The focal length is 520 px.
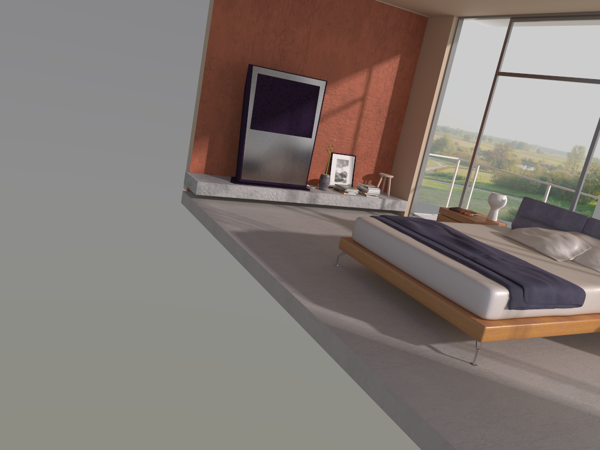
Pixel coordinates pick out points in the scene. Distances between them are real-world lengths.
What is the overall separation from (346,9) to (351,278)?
4446 millimetres

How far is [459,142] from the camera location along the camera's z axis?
24.2m

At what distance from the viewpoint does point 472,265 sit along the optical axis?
4.12 metres

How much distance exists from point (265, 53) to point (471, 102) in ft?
61.6

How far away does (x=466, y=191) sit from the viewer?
7613 millimetres

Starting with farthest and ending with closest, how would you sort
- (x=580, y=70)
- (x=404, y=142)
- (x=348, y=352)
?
(x=580, y=70) → (x=404, y=142) → (x=348, y=352)

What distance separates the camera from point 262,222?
6.46 meters

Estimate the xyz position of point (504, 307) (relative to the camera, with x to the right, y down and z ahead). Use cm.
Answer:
(149, 61, 380)

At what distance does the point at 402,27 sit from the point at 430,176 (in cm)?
1737

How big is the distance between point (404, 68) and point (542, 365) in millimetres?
5649

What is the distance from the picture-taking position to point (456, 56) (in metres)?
23.5

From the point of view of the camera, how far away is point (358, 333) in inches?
153

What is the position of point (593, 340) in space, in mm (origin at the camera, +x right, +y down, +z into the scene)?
(2656, 1048, 4706)

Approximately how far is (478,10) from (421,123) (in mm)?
1829

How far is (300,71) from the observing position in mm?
7540

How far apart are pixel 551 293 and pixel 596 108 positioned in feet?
74.0

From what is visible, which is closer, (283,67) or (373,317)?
(373,317)

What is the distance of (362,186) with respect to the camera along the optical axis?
821 centimetres

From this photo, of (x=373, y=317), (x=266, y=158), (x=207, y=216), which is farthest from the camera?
(x=266, y=158)

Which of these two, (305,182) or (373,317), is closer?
(373,317)

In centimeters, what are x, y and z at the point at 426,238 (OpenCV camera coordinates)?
(115, 13, 474)

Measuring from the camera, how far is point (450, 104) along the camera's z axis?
943 inches

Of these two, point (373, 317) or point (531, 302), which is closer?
point (531, 302)
